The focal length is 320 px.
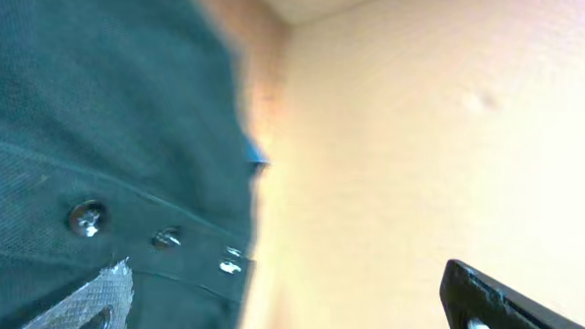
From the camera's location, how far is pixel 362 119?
0.39 meters

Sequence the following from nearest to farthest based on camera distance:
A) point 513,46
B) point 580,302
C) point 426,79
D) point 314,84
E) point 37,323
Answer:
point 37,323 < point 580,302 < point 513,46 < point 426,79 < point 314,84

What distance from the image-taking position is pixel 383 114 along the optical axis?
37.5 centimetres

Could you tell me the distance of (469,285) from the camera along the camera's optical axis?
0.08 meters

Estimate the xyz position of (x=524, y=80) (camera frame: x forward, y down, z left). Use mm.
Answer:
(289, -76, -210)

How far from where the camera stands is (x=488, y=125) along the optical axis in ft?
0.97

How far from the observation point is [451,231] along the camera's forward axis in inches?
11.40

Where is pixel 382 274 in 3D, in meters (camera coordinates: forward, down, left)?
(0.319, 0.109, -0.090)

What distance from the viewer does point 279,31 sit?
51.6 cm

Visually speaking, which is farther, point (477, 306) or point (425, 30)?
point (425, 30)

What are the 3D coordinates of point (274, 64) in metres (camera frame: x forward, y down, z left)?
(0.499, -0.156, 0.029)

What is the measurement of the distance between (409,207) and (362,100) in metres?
0.15

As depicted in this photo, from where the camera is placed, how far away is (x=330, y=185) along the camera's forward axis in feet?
1.29

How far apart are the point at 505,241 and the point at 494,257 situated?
1.6 centimetres

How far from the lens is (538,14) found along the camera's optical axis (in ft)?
0.97

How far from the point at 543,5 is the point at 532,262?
234mm

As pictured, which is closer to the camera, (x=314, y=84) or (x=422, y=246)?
(x=422, y=246)

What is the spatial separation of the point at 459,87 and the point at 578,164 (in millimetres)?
122

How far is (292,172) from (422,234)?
189 mm

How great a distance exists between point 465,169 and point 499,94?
0.08m

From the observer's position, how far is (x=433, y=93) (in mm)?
342

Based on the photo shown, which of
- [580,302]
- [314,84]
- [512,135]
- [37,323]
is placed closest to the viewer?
[37,323]

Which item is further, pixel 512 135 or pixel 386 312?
pixel 386 312
